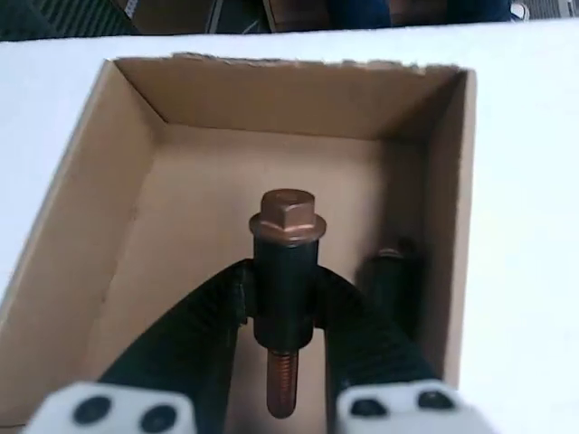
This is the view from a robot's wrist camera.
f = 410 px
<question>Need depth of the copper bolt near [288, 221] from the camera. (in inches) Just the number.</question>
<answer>4.5</answer>
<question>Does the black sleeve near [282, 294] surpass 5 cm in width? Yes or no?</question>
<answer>No</answer>
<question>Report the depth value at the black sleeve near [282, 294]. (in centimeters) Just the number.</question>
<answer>12.1</answer>
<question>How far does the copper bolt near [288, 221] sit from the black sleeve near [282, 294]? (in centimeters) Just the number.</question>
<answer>2.3</answer>
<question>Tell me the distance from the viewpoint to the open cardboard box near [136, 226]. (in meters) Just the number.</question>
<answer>0.209</answer>
